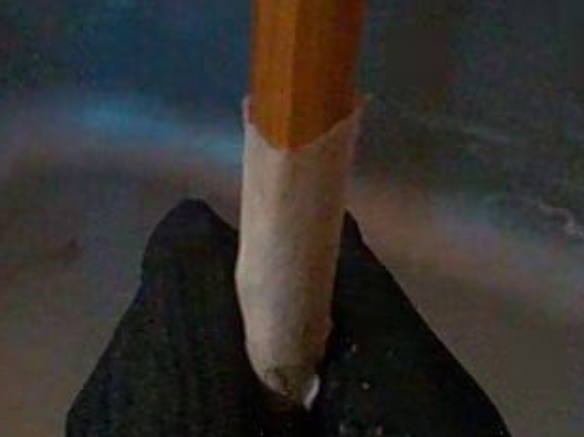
A straight line from the surface at (123, 402) to the surface at (411, 420) would be 2.4 centimetres long.
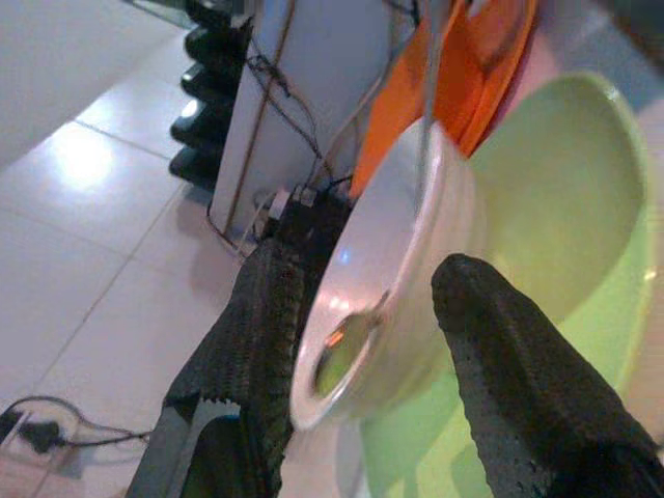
A straight line from the surface at (233, 307) to the surface at (370, 29) would be 49.8 centimetres long.
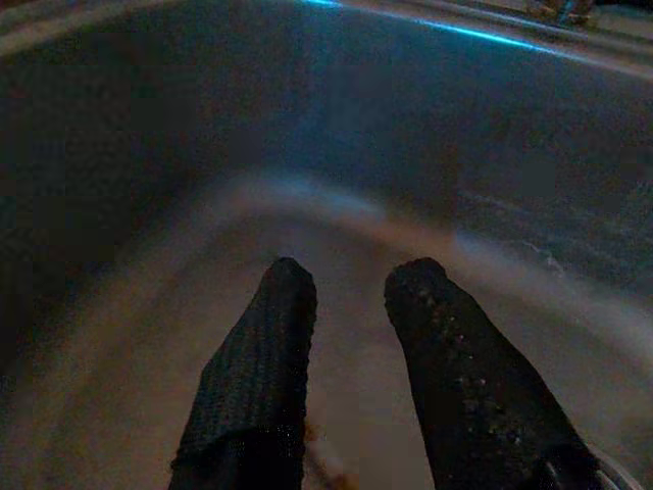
A straight line from the surface at (68, 427) to the surface at (250, 226) would be 17.4 centimetres long.
